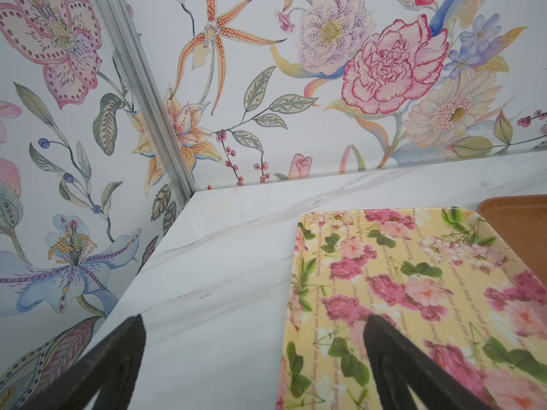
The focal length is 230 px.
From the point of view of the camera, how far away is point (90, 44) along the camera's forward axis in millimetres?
331

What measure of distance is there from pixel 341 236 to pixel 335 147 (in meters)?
0.22

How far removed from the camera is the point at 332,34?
1.237 ft

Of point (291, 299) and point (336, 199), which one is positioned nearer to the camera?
point (291, 299)

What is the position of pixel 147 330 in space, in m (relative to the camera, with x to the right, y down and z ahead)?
(-0.143, 0.133, 0.252)

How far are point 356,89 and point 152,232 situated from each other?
45.8cm

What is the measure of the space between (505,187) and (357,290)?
27.8 cm

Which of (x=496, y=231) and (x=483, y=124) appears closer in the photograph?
(x=496, y=231)

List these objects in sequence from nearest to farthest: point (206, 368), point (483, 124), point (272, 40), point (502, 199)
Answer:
point (206, 368)
point (502, 199)
point (272, 40)
point (483, 124)

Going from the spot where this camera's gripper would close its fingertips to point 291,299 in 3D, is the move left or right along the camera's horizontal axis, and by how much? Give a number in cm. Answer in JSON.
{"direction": "right", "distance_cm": 2.5}

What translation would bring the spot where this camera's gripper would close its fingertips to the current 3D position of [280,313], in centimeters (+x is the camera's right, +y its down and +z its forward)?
(1.4, 5.7, 14.7)

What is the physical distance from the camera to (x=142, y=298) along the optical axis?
0.29 m

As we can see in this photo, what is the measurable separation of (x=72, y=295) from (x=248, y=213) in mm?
274

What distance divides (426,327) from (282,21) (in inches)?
16.87

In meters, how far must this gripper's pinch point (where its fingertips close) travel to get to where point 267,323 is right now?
0.15

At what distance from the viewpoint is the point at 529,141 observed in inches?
17.11

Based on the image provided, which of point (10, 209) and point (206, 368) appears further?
point (10, 209)

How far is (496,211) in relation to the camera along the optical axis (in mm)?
306

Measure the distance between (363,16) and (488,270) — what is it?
36.1cm

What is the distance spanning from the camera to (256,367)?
20.6cm

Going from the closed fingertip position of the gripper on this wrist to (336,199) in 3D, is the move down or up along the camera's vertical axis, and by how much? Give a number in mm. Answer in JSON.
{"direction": "up", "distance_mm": 58}

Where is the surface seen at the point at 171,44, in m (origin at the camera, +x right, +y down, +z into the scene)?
(-0.187, -0.274, 0.400)

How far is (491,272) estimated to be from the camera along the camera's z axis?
0.793ft

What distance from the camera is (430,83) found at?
40.1cm

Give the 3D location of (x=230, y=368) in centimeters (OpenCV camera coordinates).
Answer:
(-3.9, 13.8, 20.9)

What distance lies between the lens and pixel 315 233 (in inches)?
12.86

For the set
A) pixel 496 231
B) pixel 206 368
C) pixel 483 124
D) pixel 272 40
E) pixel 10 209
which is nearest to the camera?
pixel 206 368
